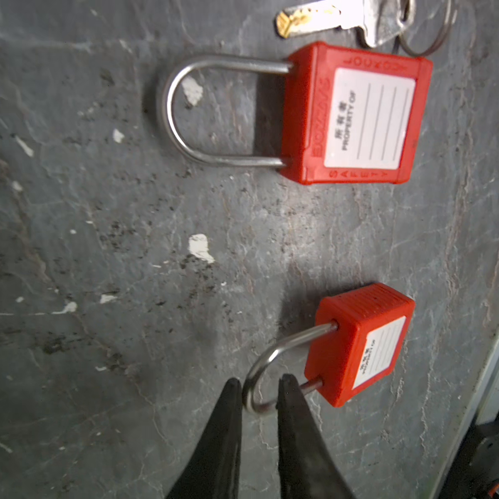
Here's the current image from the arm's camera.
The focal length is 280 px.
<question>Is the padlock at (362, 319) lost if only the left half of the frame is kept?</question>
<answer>yes</answer>
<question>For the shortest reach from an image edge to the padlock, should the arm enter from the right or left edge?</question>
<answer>right</answer>
